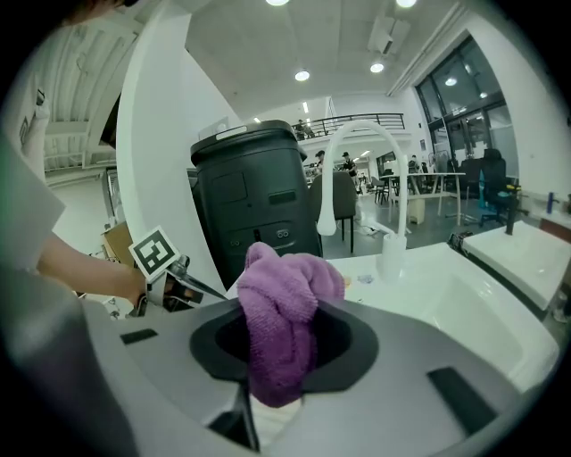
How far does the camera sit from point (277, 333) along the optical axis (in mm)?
71

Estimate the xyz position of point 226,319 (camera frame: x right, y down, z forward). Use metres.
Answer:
(-0.033, 0.051, 0.061)

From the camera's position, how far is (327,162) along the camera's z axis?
0.573 feet

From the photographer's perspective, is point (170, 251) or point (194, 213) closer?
point (170, 251)

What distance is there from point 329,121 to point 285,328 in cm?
510.7

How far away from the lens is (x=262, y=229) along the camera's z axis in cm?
58.1

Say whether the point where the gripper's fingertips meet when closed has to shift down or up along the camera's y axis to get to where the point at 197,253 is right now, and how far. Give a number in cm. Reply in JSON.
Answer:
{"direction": "down", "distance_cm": 6.7}

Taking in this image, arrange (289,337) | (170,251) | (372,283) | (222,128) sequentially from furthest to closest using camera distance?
(222,128), (372,283), (170,251), (289,337)

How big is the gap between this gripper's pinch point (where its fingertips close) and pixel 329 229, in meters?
0.120

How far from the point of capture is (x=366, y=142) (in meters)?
3.769

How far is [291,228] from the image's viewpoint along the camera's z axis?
588 millimetres

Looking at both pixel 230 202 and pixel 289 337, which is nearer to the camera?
pixel 289 337

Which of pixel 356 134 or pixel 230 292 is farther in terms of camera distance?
pixel 356 134

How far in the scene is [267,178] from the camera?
0.534 meters

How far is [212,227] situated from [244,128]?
449 mm

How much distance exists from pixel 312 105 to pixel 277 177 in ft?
14.879

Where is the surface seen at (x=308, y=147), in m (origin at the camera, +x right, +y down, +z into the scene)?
(0.661, -2.341, 3.693)

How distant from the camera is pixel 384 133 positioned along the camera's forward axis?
17.7cm

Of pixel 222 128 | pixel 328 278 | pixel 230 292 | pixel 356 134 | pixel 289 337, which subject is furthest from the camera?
pixel 356 134

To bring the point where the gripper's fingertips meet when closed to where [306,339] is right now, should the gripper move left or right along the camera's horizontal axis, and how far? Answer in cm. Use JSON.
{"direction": "right", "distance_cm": 2.1}

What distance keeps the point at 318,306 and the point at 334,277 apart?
33mm

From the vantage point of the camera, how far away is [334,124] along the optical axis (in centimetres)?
366.9

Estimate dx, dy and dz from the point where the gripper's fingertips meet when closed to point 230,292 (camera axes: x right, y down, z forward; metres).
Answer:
(-0.146, 0.131, 0.227)

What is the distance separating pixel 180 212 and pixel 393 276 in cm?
71.2

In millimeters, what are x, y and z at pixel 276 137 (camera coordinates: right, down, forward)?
(-42, -364, 500)

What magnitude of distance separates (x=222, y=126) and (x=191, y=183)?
3.775 feet

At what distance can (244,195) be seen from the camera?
0.544 metres
